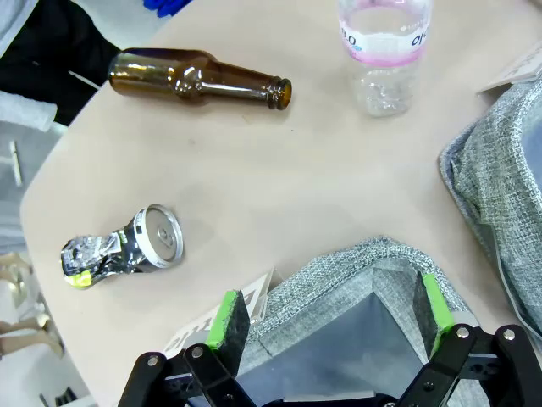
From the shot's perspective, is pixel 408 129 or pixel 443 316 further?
pixel 408 129

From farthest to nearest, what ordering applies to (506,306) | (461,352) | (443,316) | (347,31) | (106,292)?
1. (106,292)
2. (506,306)
3. (347,31)
4. (443,316)
5. (461,352)

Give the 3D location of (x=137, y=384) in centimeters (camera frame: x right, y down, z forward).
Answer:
(-4.3, 5.7, 8.1)

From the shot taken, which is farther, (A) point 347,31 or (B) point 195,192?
(B) point 195,192

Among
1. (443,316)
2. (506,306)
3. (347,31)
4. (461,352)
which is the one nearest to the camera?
(461,352)

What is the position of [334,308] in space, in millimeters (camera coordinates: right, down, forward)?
(50, 80, 232)

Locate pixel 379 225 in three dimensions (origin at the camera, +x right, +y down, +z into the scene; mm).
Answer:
(87, 14, 234)

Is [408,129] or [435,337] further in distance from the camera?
[408,129]

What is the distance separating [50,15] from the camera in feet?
1.466

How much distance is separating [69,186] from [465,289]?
1.332ft

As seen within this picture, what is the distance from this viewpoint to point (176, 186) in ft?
0.877

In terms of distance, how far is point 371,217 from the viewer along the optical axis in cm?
23.6

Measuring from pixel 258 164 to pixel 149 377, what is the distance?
0.645 ft

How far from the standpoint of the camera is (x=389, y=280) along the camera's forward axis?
22.5 cm

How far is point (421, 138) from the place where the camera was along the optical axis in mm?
234

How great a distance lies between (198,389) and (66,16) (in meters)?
0.779

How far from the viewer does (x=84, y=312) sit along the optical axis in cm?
27.5

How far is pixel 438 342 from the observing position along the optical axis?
9.1cm

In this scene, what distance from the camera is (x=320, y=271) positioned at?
0.741 feet

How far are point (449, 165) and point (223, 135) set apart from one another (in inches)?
7.70

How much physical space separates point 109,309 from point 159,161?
15.6 centimetres

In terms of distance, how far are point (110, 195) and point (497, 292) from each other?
374mm

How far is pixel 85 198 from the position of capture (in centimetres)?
28.6
